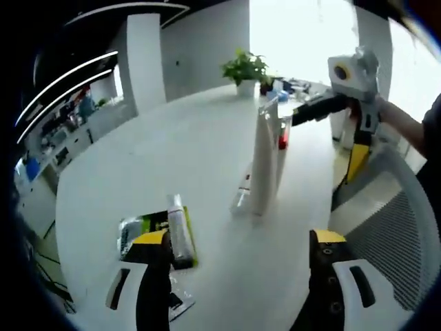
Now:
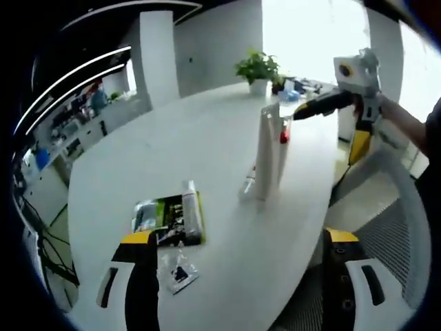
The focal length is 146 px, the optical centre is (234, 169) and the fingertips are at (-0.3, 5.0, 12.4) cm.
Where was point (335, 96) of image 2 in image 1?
[329, 99]
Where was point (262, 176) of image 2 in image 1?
[259, 188]
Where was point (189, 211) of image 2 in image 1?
[176, 230]
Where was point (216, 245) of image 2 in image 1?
[209, 267]
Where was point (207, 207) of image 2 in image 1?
[196, 225]
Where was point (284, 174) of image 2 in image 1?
[281, 182]
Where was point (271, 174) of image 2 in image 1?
[269, 184]
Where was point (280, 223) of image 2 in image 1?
[279, 239]
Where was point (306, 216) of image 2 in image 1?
[306, 228]
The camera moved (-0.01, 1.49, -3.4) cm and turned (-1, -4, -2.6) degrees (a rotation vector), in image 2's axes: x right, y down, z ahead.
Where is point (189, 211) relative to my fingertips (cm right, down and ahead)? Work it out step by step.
Same point in image 1: (176, 230)
Lens distortion: too large to triangulate
Depth ≈ 23.2 cm
Right of the camera ≈ -7.6 cm
Down from the camera ≈ 7.0 cm
From the fingertips = (right, down, depth) − fingertips = (-7.6, 7.0, 23.2) − (-0.3, 5.0, 12.4) = (-7.3, 2.0, 10.8) cm
Is that point where the fingertips would close? no
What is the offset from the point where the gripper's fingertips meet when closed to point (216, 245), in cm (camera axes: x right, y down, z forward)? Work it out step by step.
Same point in image 1: (209, 267)
Lens distortion: too large to triangulate
Depth ≈ 21.4 cm
Right of the camera ≈ -2.9 cm
Down from the camera ≈ 12.2 cm
From the fingertips = (right, down, depth) − fingertips = (-2.9, 12.2, 21.4) − (-0.3, 5.0, 12.4) = (-2.6, 7.2, 9.0) cm
Is that point where the fingertips would close? no
